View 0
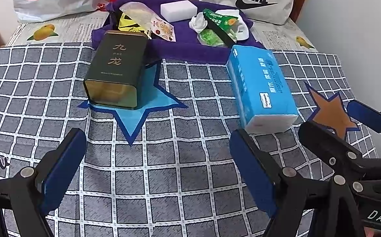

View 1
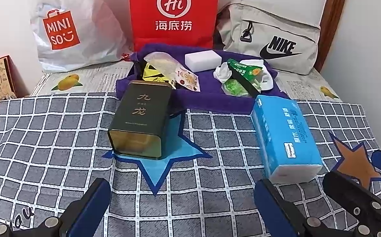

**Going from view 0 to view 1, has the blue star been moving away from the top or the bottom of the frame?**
the top

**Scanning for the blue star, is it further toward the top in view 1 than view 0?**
no

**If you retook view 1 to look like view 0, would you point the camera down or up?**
down

